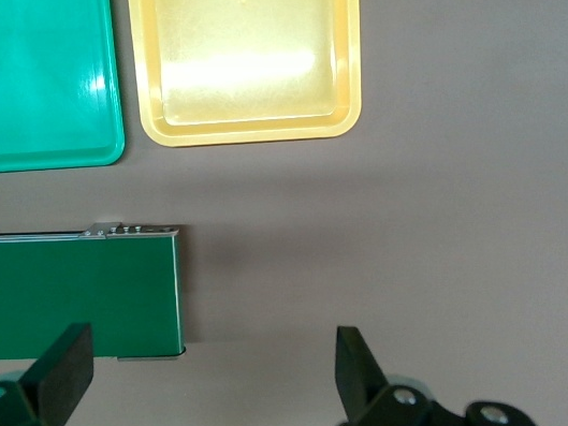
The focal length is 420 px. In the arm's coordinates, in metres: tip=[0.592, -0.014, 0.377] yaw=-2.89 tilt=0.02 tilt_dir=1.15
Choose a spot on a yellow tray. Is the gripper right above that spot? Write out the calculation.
Yellow tray: at (241, 76)
Spot straight below the gripper: (237, 193)
Gap right in the picture: about 0.006 m
Gap up in the picture: about 0.148 m
Picture right, in the arm's axes = (cos(yaw), sin(yaw)) = (cos(-2.89), sin(-2.89)) = (-0.969, -0.249)
Picture up, in the arm's axes = (-sin(yaw), cos(yaw)) = (0.249, -0.969)
Move = gap right * picture right + gap up * picture up = 0.006 * (-0.969, -0.249) + 0.148 * (0.249, -0.969) = (0.031, -0.145) m
Goal = tip + move = (0.592, -0.014) + (0.031, -0.145) = (0.623, -0.159) m
Distance to move = sqrt(0.031^2 + (-0.145)^2) = 0.148 m
Lined up (within 0.02 m)? 0.148 >= 0.02, so no
